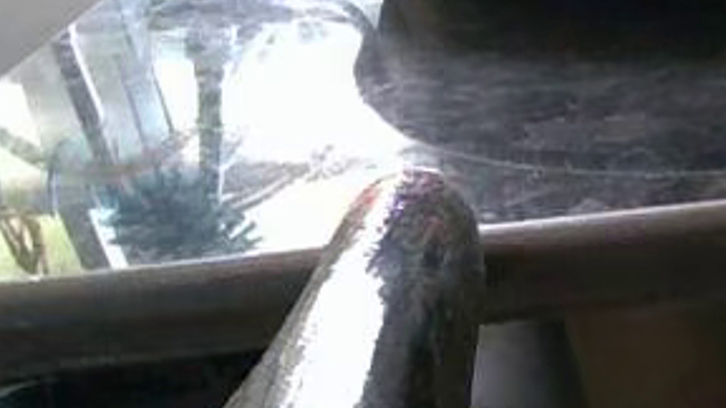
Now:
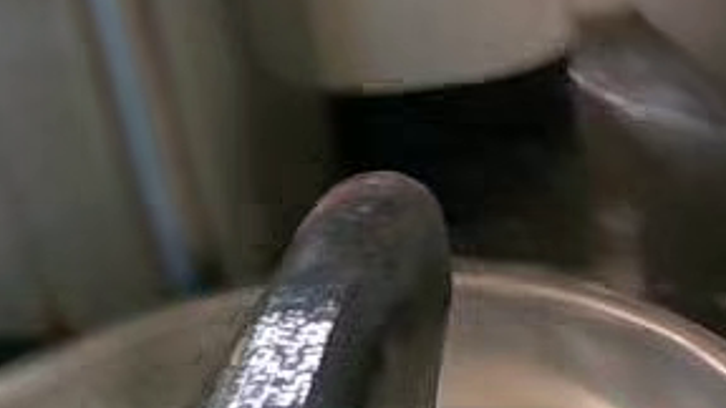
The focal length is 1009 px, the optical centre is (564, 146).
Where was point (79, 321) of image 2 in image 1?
out of view
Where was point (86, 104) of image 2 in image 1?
out of view
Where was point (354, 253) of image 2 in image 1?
on the gripper
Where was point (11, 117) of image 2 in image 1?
out of view
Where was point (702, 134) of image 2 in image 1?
out of view
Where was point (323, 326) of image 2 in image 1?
on the gripper
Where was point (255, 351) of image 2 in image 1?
on the gripper
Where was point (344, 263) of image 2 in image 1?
on the gripper
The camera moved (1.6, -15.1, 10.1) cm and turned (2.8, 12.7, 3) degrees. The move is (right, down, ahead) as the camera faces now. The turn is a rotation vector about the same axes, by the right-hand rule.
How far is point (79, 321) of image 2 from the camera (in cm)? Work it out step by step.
In image 1: out of view, so can't triangulate
Estimated depth ≈ 28.1 cm
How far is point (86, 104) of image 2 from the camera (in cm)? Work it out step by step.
In image 1: out of view, so can't triangulate
Estimated depth ≈ 26.0 cm
